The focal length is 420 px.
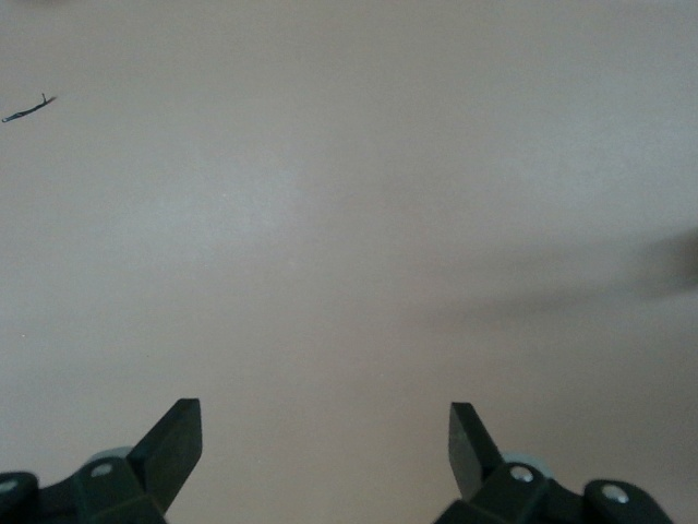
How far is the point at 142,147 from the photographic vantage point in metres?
0.612

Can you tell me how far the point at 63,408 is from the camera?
0.656 meters

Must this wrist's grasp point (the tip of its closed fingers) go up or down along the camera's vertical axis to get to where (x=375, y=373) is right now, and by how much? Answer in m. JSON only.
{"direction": "down", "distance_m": 0.097}

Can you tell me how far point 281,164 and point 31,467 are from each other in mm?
623

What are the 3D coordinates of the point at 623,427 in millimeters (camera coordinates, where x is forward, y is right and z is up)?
(621, 402, -238)

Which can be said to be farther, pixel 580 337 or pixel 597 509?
pixel 580 337

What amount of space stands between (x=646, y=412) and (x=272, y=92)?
2.348 feet

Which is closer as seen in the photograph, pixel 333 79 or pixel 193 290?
pixel 333 79

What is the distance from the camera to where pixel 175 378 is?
64.4 cm

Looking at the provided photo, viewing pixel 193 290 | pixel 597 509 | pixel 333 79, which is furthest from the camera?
pixel 193 290

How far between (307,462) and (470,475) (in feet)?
1.918

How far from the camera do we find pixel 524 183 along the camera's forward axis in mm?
595

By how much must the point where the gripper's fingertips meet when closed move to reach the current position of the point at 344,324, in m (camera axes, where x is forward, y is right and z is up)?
(0.460, -0.002, -0.023)

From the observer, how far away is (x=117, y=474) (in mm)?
103

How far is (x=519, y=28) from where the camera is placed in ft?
1.886

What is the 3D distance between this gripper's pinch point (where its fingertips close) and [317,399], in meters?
0.494

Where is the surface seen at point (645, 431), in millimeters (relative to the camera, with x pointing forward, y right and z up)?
(620, 433, -244)

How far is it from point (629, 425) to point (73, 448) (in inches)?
33.60

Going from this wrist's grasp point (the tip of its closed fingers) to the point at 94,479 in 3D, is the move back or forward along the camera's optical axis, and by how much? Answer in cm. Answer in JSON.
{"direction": "back", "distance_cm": 6.4}

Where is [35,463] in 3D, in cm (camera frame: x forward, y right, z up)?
(66.6, -50.3, -31.2)

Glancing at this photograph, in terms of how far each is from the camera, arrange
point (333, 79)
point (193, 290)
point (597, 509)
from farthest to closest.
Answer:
point (193, 290)
point (333, 79)
point (597, 509)

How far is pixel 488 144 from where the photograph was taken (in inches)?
23.31

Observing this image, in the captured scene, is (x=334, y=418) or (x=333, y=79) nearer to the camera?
(x=333, y=79)

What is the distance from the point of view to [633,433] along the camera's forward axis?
0.621 metres

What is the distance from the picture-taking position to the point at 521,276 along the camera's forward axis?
0.607 meters

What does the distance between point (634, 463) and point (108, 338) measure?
814mm

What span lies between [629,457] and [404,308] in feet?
1.331
